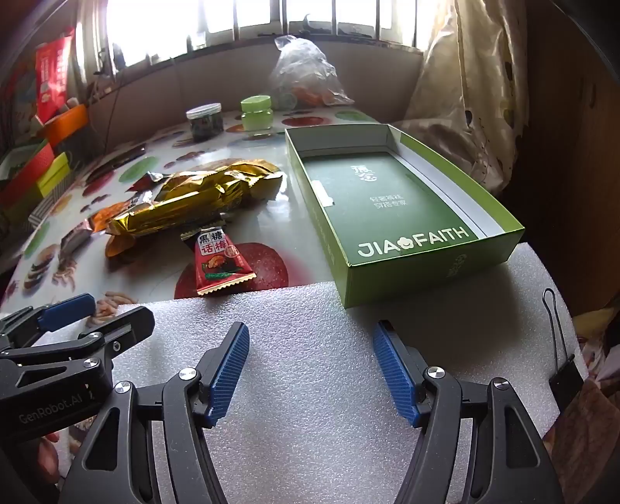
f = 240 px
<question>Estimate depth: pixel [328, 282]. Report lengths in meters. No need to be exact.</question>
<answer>0.15</answer>
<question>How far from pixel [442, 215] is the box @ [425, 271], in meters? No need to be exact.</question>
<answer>0.09</answer>
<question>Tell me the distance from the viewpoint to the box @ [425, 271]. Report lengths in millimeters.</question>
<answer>125</answer>
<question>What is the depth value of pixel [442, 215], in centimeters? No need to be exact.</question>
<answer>19</answer>
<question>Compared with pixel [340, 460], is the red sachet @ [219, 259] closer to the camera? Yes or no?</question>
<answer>no</answer>
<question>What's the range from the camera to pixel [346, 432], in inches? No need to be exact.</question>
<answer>4</answer>
